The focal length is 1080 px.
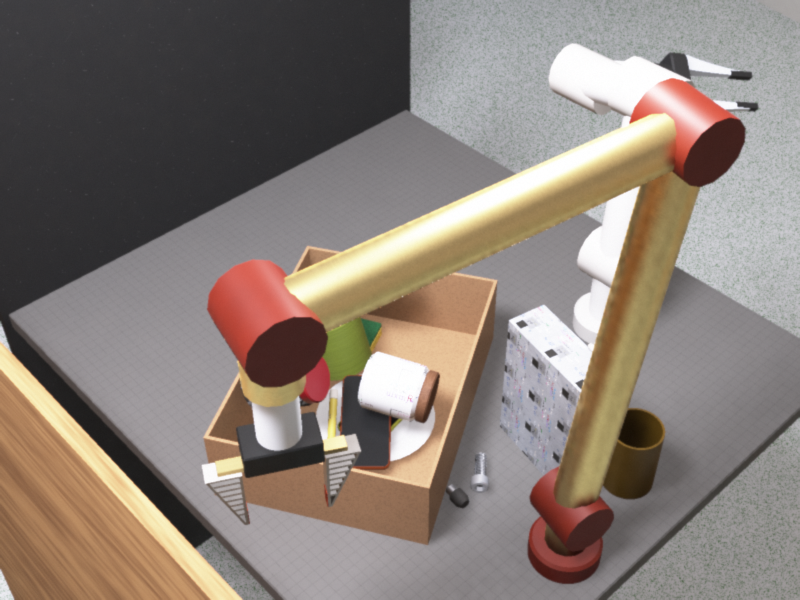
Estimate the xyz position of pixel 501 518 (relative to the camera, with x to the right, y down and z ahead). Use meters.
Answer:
(0.135, 0.291, 1.438)

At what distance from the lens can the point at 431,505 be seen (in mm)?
1372

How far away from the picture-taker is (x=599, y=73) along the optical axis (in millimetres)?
1509

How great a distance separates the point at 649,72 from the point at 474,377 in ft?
1.594

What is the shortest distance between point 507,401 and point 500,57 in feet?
8.972

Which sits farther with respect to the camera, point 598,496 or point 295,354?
point 598,496

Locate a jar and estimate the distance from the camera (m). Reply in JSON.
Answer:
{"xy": [398, 388], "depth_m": 1.457}

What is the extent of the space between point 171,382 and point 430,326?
16.09 inches

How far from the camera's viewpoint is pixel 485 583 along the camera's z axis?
136.5 centimetres

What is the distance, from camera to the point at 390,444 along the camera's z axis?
1.493m

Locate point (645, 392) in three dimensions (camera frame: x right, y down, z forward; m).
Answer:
(0.365, 0.137, 1.603)

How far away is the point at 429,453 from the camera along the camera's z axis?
4.975 feet

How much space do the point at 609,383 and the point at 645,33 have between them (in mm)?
3267

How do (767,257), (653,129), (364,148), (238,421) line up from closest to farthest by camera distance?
1. (653,129)
2. (238,421)
3. (364,148)
4. (767,257)

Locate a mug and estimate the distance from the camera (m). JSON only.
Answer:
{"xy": [633, 462], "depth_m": 1.407}

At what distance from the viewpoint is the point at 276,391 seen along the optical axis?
34.90 inches

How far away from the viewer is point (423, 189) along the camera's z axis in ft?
6.483

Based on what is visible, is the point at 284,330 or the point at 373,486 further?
the point at 373,486

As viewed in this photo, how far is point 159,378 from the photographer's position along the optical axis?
5.347ft
